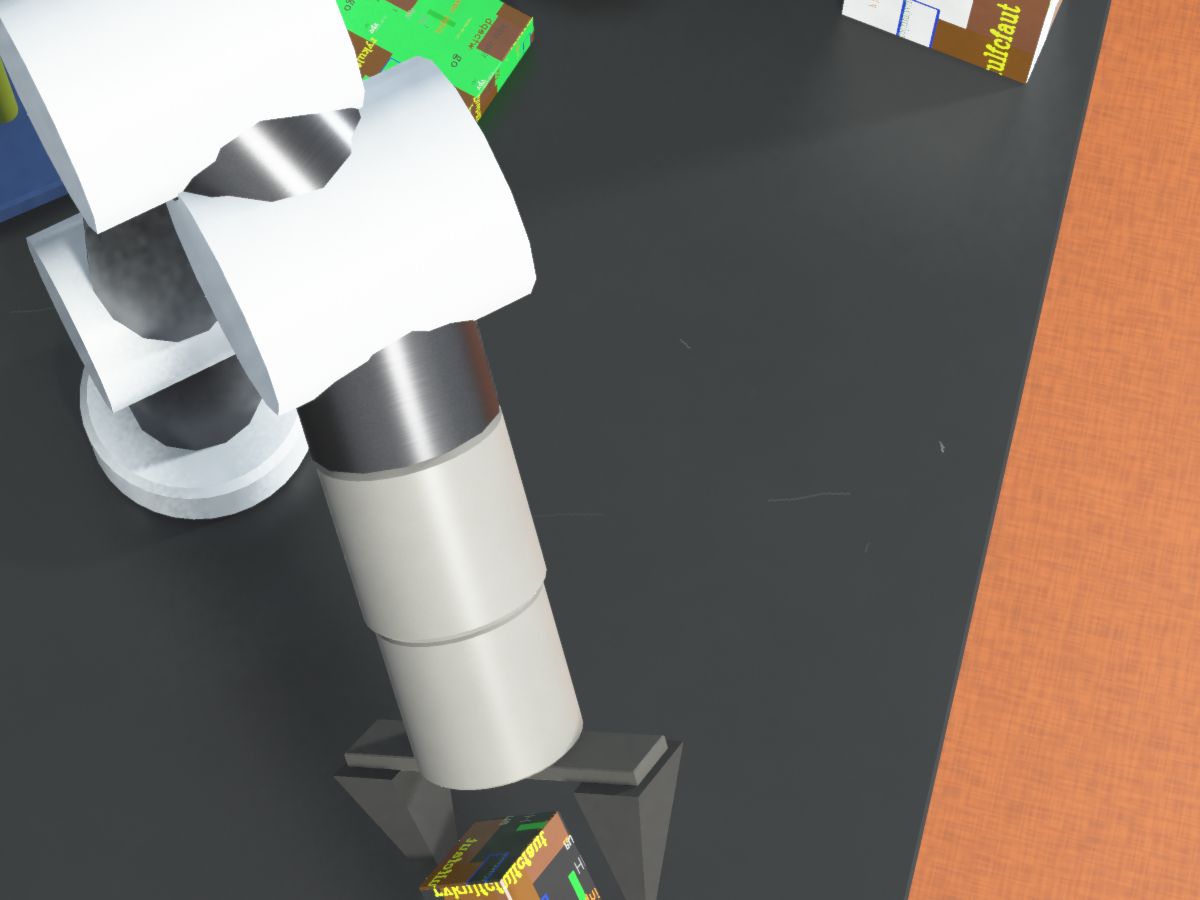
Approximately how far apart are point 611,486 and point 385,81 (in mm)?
521

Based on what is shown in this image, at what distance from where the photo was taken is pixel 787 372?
145.6 centimetres

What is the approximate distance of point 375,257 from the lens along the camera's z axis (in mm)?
910

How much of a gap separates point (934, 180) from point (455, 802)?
405mm

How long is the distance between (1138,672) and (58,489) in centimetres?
103.6

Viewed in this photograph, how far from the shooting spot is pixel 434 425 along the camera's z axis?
3.103 ft

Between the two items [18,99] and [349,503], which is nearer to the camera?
[349,503]

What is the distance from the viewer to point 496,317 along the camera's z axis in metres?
1.466

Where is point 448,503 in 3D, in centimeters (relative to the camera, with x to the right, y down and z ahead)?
(-4.9, 1.7, 95.6)

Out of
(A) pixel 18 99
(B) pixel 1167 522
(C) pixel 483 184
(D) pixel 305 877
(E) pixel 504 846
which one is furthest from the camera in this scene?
(B) pixel 1167 522

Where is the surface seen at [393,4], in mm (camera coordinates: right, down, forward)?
(-106, -228, 1505)

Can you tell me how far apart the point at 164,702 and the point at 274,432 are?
138 mm

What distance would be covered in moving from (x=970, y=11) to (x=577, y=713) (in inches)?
23.25

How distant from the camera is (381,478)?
951 mm

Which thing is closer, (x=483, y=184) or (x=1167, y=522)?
(x=483, y=184)

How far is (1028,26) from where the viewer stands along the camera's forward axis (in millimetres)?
1470

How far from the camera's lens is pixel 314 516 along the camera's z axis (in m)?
1.424

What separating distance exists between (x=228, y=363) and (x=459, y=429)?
0.402 metres

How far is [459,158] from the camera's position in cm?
91.6

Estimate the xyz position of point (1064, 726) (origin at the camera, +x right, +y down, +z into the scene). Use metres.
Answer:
(0.346, 0.206, 2.190)

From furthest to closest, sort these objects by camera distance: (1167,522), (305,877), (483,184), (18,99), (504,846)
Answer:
(1167,522) → (18,99) → (305,877) → (504,846) → (483,184)

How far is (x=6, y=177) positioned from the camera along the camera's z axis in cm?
147.5
